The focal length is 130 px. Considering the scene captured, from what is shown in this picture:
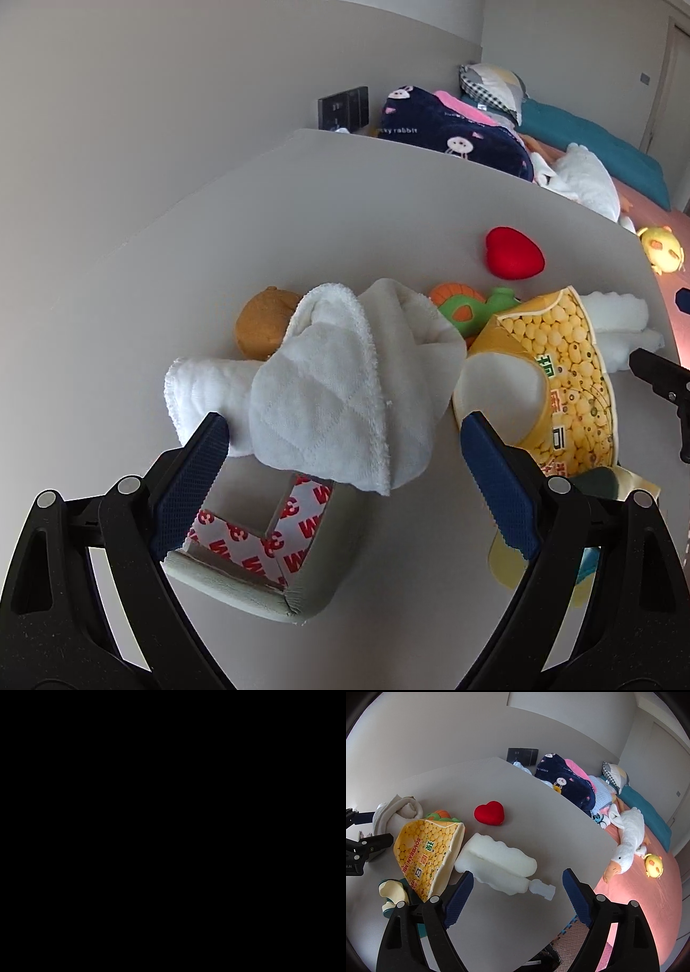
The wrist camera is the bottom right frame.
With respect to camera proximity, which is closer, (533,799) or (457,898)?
(457,898)

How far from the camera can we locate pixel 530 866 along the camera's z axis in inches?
5.28

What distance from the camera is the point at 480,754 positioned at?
393 millimetres

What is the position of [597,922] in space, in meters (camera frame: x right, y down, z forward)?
(0.041, 0.045, 0.049)

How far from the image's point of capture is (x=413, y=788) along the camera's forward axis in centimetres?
24.1

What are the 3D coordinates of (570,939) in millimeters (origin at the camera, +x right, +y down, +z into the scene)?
(364, 712, 665)

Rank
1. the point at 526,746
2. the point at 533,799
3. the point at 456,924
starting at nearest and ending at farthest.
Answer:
the point at 456,924 < the point at 533,799 < the point at 526,746

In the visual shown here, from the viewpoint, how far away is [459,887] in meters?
0.08

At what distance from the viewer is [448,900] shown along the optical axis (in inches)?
2.72

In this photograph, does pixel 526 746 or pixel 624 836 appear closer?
pixel 526 746

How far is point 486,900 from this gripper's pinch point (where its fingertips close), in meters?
0.05

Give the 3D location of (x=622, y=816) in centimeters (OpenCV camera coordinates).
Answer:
(75.8, -14.4, 73.4)

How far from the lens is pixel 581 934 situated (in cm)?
68.8

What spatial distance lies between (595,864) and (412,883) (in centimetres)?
26.7

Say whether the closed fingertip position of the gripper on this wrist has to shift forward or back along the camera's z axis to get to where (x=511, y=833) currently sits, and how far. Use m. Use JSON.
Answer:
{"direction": "forward", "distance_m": 0.072}

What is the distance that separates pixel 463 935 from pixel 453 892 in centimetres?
7.0

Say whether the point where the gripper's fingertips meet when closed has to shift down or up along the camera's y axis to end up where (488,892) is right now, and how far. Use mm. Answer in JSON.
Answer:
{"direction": "down", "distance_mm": 27}

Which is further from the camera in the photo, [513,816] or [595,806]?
[595,806]

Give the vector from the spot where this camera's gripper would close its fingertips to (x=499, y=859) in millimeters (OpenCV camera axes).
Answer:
(-20, -14, 5)

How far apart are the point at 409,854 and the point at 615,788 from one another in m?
1.83

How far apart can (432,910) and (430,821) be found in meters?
0.12

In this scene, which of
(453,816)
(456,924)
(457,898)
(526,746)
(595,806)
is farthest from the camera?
(595,806)

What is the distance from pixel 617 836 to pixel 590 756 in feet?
2.41

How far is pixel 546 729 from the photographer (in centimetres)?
45.8

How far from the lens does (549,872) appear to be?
0.17 metres

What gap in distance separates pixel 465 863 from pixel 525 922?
9.2 cm

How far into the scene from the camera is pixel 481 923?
11.4 cm
